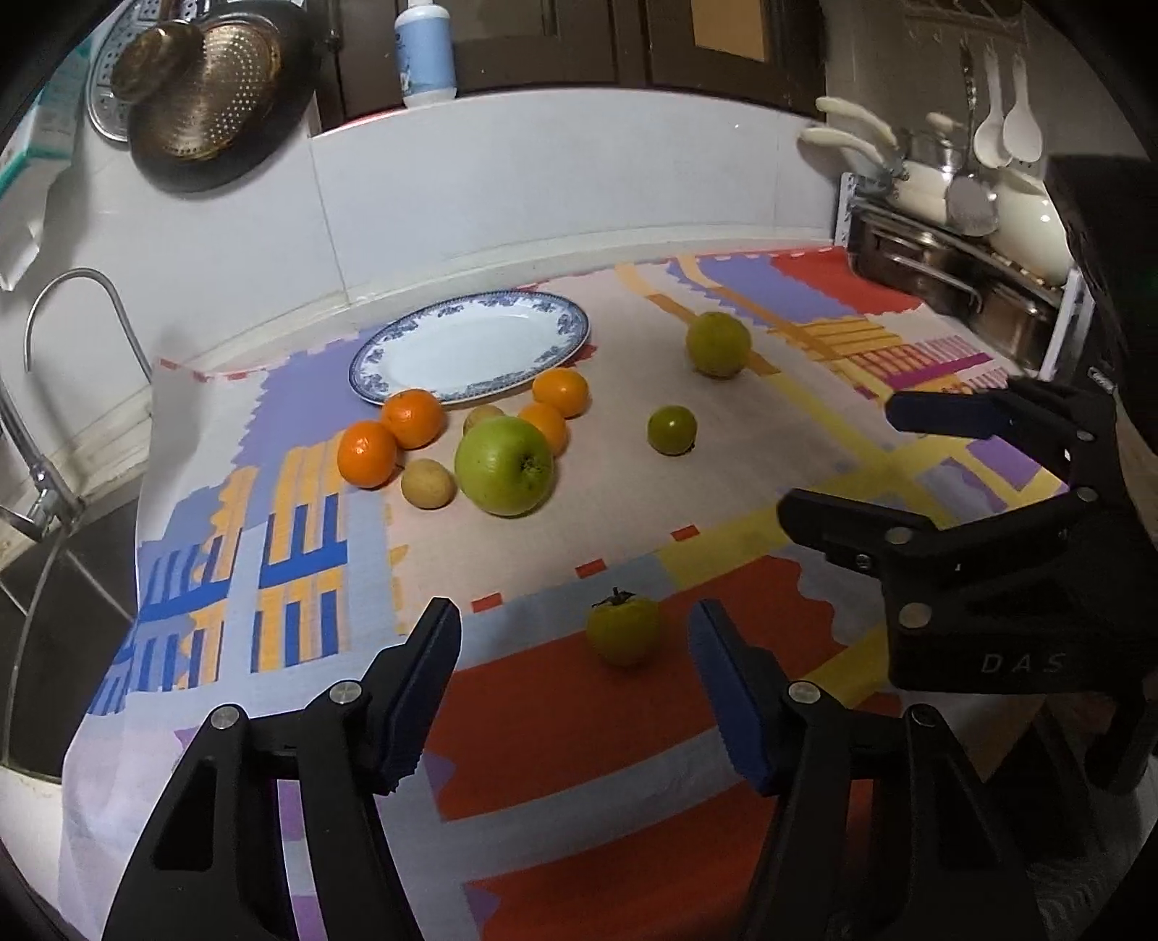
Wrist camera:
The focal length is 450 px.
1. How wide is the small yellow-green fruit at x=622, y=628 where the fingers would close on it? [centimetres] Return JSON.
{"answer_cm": 2.9}
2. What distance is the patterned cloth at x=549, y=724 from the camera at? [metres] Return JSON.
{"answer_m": 0.152}
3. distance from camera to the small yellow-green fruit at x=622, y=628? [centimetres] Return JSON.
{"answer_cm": 15.6}
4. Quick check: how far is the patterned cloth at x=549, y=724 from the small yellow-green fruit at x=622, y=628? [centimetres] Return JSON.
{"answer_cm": 4.7}
